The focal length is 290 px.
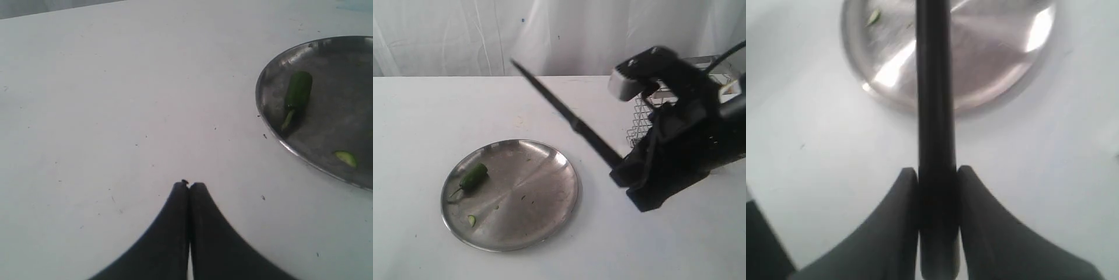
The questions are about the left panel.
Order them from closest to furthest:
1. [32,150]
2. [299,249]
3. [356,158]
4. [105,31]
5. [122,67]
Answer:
[299,249] < [356,158] < [32,150] < [122,67] < [105,31]

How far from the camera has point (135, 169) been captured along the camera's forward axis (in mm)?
289

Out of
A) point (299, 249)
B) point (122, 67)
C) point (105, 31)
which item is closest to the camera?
point (299, 249)

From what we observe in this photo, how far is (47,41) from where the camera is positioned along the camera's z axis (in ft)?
1.758

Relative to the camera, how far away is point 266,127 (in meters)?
0.317

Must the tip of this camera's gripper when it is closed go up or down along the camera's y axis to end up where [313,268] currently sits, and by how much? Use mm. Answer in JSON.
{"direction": "down", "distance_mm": 69}

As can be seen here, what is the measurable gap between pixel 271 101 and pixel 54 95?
291 millimetres

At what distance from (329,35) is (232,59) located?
6.27 inches

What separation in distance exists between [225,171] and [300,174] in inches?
2.73

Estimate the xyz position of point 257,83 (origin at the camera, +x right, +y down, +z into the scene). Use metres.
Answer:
(0.090, -0.054, 0.360)

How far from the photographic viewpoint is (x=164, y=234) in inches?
3.07

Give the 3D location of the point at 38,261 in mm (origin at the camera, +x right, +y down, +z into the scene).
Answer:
(-116, 107, 229)

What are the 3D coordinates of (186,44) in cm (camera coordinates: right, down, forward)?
(0.1, -13.7, 48.0)

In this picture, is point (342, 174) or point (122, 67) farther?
point (122, 67)

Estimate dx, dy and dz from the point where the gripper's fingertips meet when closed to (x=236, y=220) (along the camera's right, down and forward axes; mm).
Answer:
(41, 45, 119)

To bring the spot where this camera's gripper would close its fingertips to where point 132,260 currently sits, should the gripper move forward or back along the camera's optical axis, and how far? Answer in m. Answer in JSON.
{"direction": "back", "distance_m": 0.053}

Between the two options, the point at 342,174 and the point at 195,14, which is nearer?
the point at 342,174

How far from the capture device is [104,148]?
0.315 metres

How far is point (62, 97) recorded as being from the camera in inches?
15.58

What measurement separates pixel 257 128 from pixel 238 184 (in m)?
0.079

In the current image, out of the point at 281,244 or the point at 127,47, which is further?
the point at 127,47

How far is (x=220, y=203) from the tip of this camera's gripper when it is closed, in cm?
13.9

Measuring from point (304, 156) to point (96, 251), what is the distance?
0.653 ft

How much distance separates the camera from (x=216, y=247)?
7.2 cm

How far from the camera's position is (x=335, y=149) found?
280mm

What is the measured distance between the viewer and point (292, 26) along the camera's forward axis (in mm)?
487
